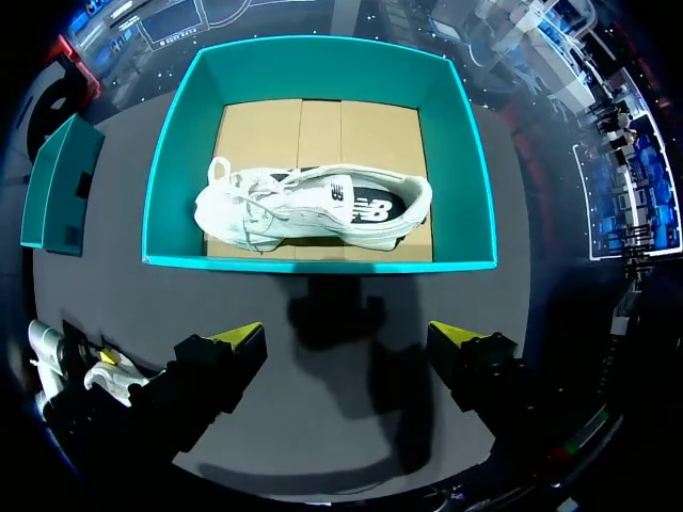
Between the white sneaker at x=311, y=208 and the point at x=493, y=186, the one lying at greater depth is the point at x=493, y=186.
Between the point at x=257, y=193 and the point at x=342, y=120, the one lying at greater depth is the point at x=342, y=120.
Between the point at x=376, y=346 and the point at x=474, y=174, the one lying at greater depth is the point at x=376, y=346.
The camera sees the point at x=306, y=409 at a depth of 0.296 m.
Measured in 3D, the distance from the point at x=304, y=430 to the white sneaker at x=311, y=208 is 0.367 m.
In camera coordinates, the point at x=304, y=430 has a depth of 0.291 m.
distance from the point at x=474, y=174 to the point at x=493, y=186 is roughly 0.213 m
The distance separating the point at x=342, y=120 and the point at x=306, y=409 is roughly 0.480 m.
